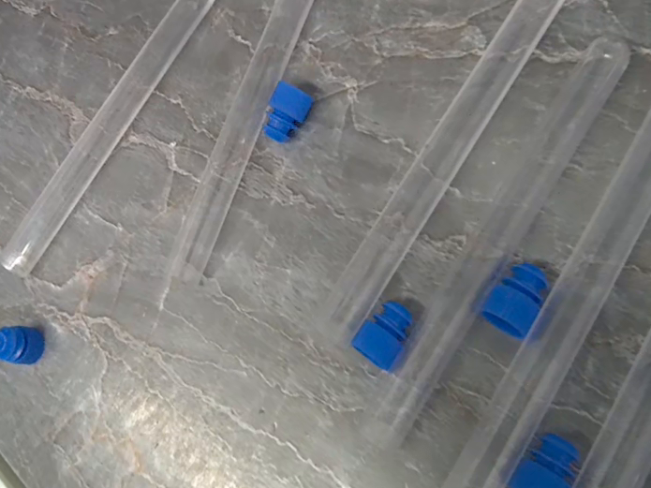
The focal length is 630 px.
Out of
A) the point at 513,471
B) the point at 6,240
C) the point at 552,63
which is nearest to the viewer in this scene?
the point at 513,471

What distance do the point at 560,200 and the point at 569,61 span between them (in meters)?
0.048

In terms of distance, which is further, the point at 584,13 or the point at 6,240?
the point at 6,240

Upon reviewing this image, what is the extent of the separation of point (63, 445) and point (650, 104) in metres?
0.250

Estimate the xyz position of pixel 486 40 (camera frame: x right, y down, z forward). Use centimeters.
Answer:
(5.8, -7.1, 24.7)

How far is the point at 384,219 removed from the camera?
0.791ft

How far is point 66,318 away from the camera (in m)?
0.264

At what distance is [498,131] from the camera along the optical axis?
239 mm

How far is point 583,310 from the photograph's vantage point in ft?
0.722

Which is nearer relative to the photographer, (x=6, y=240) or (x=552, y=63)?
(x=552, y=63)

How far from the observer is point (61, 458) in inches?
9.87

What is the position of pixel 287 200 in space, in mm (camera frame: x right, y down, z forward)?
(-17, -16, 252)

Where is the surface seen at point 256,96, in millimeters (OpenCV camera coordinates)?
(-30, -58, 263)

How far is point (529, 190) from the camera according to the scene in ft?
0.760

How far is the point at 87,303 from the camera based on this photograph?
0.263m

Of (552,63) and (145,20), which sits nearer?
(552,63)

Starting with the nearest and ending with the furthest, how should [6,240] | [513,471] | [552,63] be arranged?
[513,471]
[552,63]
[6,240]

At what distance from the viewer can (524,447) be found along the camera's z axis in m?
0.215

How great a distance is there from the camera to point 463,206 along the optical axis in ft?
0.773

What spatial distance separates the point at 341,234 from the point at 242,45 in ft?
0.302

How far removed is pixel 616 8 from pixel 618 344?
0.359ft

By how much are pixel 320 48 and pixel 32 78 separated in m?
0.148

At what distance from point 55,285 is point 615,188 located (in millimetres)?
222
